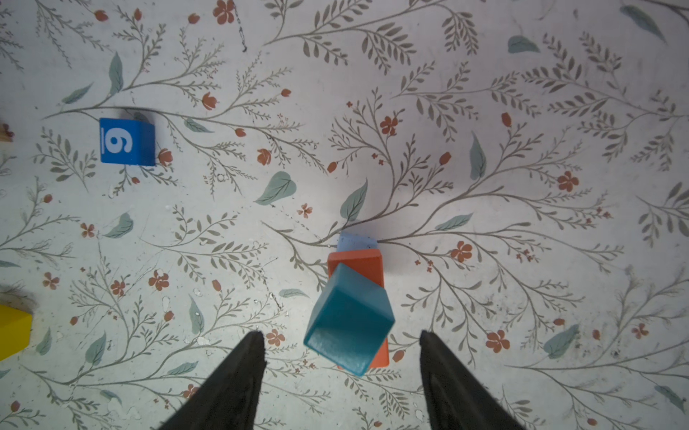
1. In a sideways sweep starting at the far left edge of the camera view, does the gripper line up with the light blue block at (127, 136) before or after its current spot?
Before
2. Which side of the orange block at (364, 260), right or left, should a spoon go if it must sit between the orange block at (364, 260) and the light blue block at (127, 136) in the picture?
Left
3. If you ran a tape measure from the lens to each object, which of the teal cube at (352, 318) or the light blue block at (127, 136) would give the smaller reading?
The teal cube
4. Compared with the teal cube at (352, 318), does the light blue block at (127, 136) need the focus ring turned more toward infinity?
Yes
